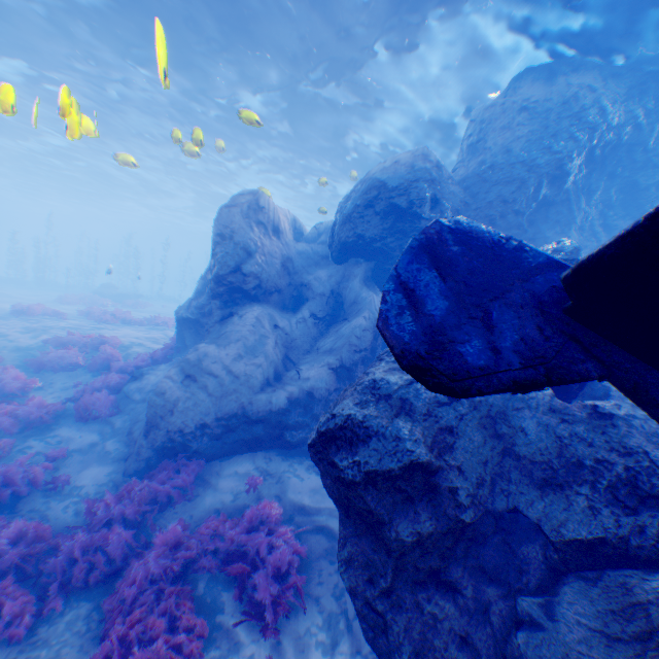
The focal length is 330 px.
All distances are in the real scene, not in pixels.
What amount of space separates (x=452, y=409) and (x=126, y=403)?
1004 cm

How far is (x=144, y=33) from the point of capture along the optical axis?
13203 millimetres

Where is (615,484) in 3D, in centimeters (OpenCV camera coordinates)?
(319, 173, 368)

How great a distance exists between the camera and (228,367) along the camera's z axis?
8.87m

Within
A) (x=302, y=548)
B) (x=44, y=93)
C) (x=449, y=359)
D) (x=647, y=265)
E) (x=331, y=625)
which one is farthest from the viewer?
(x=44, y=93)

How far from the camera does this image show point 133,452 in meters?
8.34

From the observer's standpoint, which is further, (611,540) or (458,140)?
(458,140)

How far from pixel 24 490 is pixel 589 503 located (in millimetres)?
10367

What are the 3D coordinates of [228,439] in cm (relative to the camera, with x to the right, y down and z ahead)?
(-257, 278, 836)

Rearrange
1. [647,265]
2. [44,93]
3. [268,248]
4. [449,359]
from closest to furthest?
[647,265] < [449,359] < [268,248] < [44,93]

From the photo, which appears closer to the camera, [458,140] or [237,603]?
[237,603]

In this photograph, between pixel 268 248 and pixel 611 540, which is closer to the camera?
pixel 611 540

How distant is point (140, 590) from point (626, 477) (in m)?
7.13

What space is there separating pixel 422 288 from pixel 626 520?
328 cm

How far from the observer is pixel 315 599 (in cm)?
560

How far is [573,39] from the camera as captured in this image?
10.7 m

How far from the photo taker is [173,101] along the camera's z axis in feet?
59.1

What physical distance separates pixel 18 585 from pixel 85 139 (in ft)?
99.9

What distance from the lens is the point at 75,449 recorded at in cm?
870

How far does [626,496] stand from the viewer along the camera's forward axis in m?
3.59

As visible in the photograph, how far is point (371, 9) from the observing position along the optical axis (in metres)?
10.7

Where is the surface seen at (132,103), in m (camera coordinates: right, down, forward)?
(-11.28, -12.93, 18.84)

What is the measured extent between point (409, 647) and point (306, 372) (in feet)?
20.5
